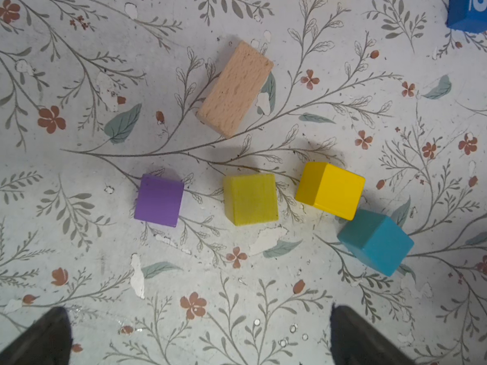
- To move the teal cube at column 376, row 240 toward the frame edge it is already nearest, should the wrist yaw right or left?
- left
- In the image, which direction should the yellow cube at column 329, row 190 be nudged to increase its distance from the purple cube at column 159, row 200, right or left?
- right
- Imagine a barrier running down the left edge of the frame. Which would be nearer to it sideways, the yellow cube at column 329, row 190 or the purple cube at column 159, row 200?
- the purple cube
- On which side of the teal cube at column 376, row 240, right or left as the camera sees it, should a brace go so it doesn't tip when the gripper pulls it sideways?
- left
